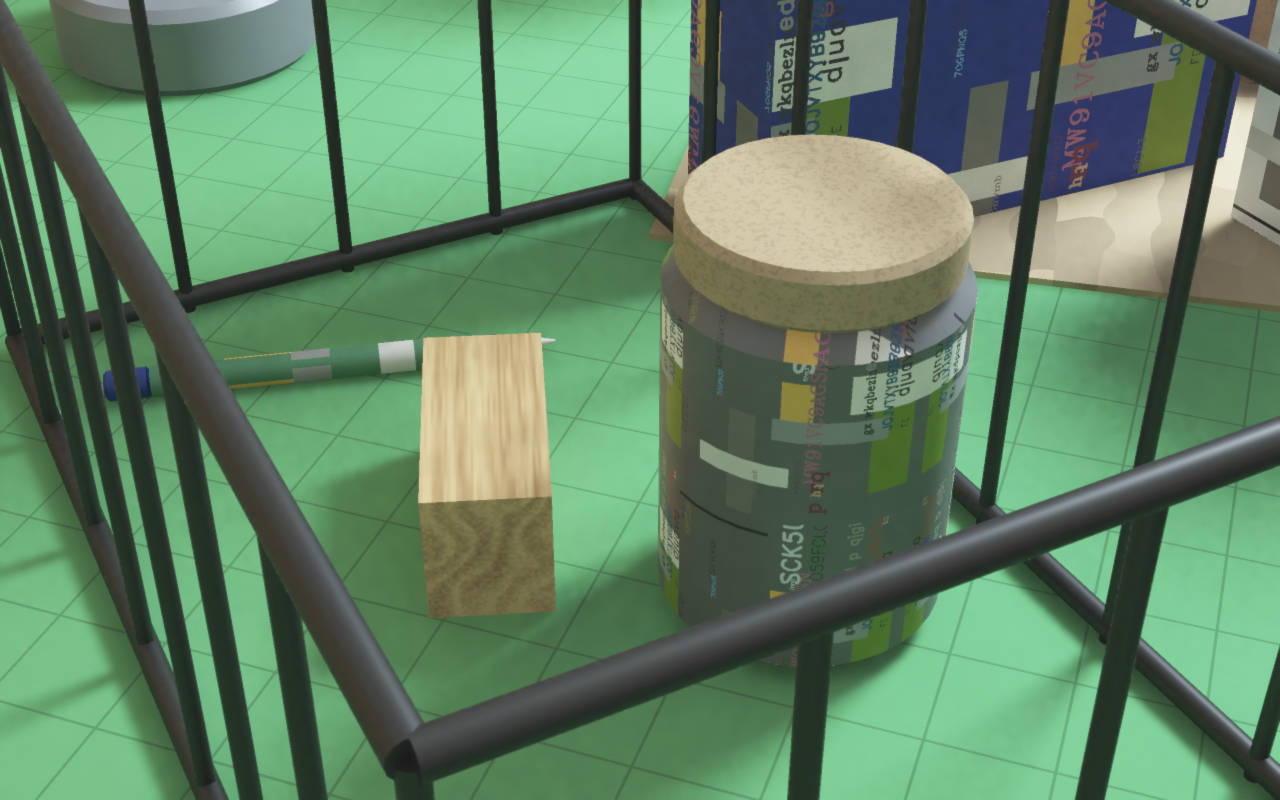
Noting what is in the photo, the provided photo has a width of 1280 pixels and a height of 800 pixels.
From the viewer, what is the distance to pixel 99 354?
542 mm

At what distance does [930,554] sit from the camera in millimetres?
220

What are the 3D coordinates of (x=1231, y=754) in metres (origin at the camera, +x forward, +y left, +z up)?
(0.403, -0.133, -0.080)

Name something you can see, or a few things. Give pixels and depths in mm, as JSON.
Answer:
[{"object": "block", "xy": [485, 477], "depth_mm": 433}]

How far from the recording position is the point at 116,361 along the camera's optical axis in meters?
0.326

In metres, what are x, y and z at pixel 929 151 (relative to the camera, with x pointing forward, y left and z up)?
(0.581, -0.094, 0.081)

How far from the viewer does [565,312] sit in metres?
0.562

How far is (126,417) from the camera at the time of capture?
0.333 meters

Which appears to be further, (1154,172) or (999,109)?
(1154,172)

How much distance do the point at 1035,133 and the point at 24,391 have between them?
0.302 m

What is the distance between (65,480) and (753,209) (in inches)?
8.36

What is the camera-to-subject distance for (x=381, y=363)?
52.8 centimetres

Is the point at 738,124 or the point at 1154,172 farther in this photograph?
the point at 1154,172

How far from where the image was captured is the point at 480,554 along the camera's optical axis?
0.435m

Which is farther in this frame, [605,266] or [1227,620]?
[605,266]

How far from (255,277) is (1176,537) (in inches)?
11.40

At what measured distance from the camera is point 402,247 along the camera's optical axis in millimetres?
585

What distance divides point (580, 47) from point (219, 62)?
5.66 inches
